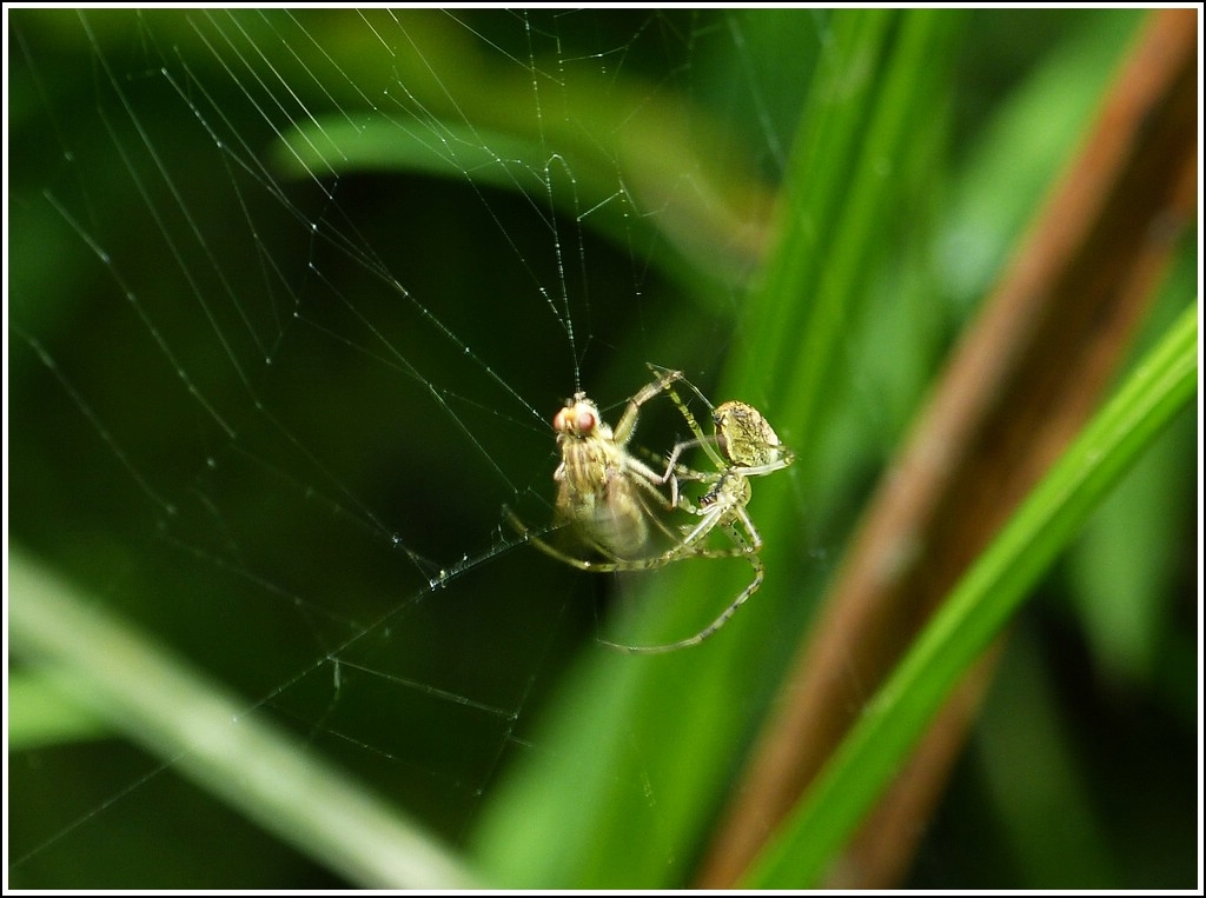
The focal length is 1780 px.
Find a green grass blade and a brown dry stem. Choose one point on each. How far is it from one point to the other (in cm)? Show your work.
Green grass blade: at (700, 685), depth ≈ 8.0 cm
Brown dry stem: at (982, 456), depth ≈ 8.1 cm
Difference in the image plane ≈ 1.7 cm
Depth difference = 8.1 - 8.0 = 0.1 cm
Straight-line distance = sqrt(difference in the image plane^2 + depth difference^2) = sqrt(1.7^2 + 0.1^2) = 1.7 cm
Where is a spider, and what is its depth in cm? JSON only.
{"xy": [633, 481], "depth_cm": 8.2}
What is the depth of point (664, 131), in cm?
9.4
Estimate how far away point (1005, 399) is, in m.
0.08
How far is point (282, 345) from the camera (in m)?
0.10
